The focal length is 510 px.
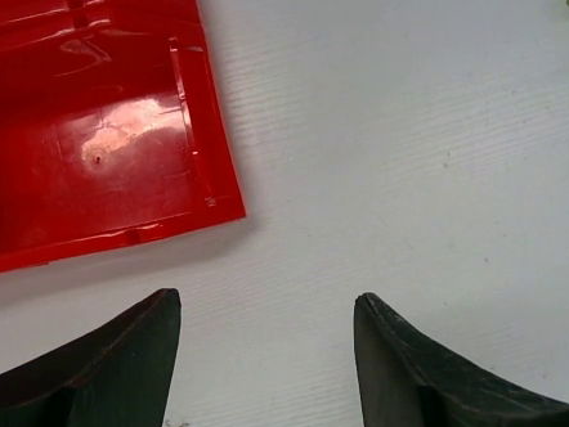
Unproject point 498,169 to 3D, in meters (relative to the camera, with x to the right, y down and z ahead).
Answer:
(0.140, -0.029, 0.331)

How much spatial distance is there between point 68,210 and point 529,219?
0.303 m

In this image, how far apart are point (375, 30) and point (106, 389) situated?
0.300 m

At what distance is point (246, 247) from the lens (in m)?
0.332

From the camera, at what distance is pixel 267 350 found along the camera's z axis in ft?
1.087

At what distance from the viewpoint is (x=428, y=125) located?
33.2 cm

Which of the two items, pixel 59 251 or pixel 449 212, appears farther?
pixel 449 212

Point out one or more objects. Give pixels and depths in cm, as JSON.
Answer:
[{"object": "tray", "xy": [44, 121], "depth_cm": 32.9}]

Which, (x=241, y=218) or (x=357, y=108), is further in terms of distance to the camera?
(x=357, y=108)

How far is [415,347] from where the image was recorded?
0.321ft

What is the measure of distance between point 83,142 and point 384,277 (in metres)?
0.216

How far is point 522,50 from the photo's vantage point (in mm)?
331

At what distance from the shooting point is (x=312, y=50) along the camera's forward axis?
333mm

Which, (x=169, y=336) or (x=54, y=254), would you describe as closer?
(x=169, y=336)

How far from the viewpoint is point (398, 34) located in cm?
33.2

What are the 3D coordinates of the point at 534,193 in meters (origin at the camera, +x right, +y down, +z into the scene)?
(0.164, -0.013, 0.331)

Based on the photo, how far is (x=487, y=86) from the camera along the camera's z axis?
331mm

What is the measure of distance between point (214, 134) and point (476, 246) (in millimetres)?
184
